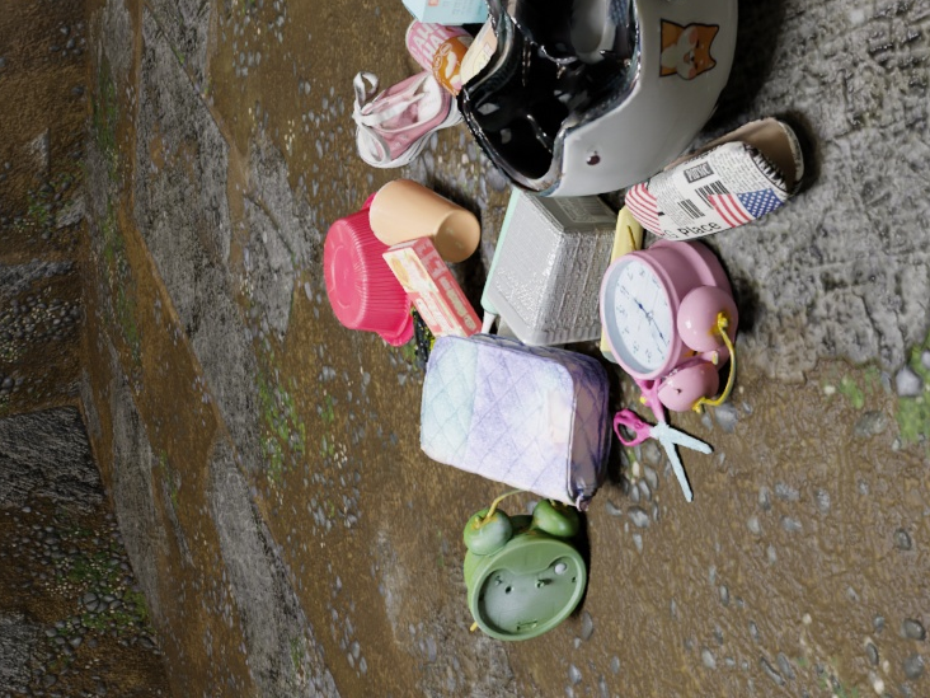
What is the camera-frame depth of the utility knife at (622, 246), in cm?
99.3
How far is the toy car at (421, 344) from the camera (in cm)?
133.7
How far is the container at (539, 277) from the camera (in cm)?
103.2
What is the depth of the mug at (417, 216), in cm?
126.7
